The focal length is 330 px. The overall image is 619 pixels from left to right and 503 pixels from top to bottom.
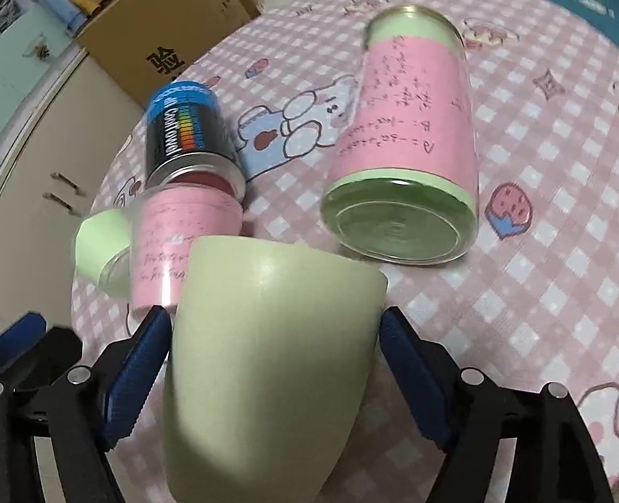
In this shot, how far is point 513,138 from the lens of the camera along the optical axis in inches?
6.23

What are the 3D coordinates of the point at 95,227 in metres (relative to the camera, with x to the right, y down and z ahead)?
(-0.140, -0.014, 0.182)

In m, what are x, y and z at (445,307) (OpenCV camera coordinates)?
(0.063, 0.026, 0.141)

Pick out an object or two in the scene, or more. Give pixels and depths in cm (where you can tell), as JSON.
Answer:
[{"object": "pale green cup", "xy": [268, 347], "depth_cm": 8.9}, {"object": "round pink checked table", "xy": [565, 252]}]

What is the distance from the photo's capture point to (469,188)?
0.353 feet

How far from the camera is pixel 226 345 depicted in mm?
89

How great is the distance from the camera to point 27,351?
0.290 feet

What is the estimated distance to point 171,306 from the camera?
0.454ft

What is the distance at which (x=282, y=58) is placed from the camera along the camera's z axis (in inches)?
11.19

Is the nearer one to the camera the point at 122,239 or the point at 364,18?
the point at 122,239

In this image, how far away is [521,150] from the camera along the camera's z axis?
0.504ft

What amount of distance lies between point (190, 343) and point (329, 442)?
0.193ft

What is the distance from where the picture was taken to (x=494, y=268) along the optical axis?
13.8 centimetres

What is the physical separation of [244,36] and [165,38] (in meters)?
0.649

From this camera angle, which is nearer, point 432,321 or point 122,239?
point 432,321

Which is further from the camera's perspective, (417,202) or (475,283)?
(475,283)

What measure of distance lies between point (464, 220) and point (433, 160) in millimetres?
25

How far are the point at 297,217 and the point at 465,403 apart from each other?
147 millimetres
